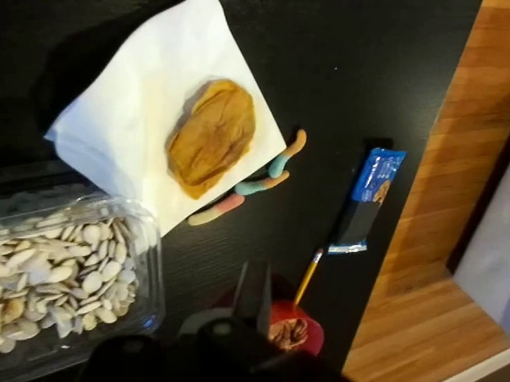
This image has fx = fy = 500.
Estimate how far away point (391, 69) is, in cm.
48.5
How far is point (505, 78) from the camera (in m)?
1.800
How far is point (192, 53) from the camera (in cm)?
36.3
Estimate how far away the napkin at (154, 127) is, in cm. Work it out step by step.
Real size ≈ 14.6 cm
Edge pixels: (85, 175), (247, 64)
Size in pixels = √((247 - 85)² + (175 - 64)²) = 196 px
Distance = focal length · real size / size in pixels = 500 · 14.6 / 196 = 37.2 cm
